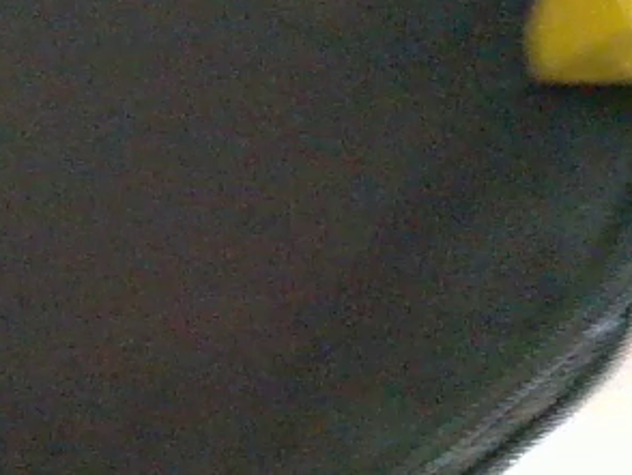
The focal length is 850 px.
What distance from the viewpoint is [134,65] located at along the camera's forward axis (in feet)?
0.690

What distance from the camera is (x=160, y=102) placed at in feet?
0.685

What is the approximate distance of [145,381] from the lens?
0.186 m

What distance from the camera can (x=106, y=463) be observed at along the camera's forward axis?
17.8 centimetres

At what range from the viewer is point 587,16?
0.559 feet

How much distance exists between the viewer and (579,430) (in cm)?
22.2

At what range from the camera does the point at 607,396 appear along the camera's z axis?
0.227 meters

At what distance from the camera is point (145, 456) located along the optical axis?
0.591ft
